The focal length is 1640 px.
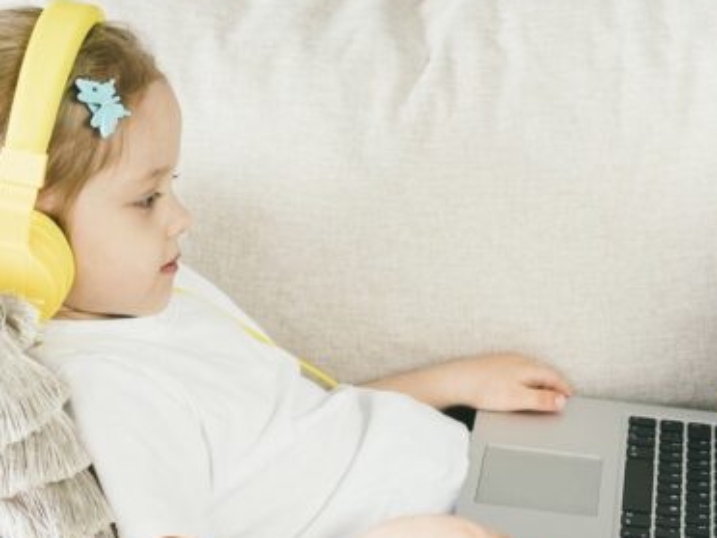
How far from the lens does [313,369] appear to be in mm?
1471

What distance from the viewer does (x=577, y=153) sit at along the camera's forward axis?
4.75ft

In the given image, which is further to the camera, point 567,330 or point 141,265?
point 567,330

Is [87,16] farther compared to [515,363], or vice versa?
[515,363]

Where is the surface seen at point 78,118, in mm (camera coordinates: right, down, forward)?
(-198, -107, 1215)

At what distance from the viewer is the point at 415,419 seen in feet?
4.53

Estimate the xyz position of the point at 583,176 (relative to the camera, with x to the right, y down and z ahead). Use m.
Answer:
(0.20, -0.08, 1.45)

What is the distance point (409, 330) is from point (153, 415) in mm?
350

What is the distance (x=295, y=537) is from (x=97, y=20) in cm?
42

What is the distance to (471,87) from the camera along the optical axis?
1.48m

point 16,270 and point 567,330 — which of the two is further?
point 567,330

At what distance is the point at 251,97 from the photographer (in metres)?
1.47

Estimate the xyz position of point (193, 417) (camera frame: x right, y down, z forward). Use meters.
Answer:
(-0.12, 0.11, 1.25)

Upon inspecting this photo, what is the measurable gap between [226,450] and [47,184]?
0.24m

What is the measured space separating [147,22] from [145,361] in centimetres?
38

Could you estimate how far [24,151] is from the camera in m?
1.16

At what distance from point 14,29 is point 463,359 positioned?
1.57 feet

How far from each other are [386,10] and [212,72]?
175 mm

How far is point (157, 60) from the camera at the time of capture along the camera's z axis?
147 cm

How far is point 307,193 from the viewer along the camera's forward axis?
1.46 meters

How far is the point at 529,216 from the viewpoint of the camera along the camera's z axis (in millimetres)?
1455
